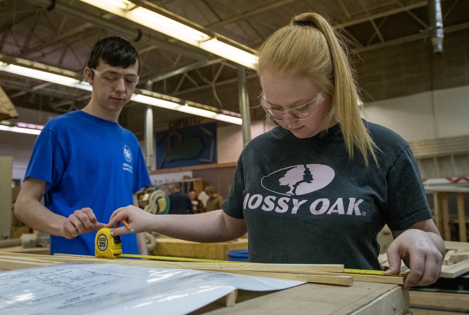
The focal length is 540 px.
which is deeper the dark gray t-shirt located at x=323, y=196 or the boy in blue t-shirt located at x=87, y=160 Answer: The boy in blue t-shirt
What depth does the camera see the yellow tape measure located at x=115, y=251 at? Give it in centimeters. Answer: About 135.4 centimeters
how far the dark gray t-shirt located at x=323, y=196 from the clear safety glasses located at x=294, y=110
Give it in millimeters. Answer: About 204 millimeters
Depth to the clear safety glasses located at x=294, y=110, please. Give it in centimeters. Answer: About 123.3 centimeters
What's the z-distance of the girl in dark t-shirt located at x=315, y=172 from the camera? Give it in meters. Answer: About 1.260 meters
